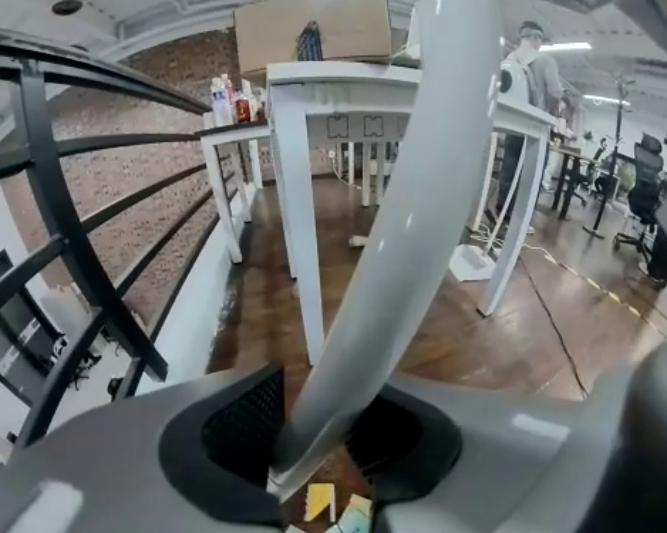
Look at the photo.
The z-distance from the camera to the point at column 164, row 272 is 304 cm.
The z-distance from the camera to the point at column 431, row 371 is 66 cm.
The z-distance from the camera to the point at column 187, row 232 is 286 cm.
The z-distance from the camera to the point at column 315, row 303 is 51 cm.
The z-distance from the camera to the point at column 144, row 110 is 181 cm.
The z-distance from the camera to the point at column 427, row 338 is 76 cm.
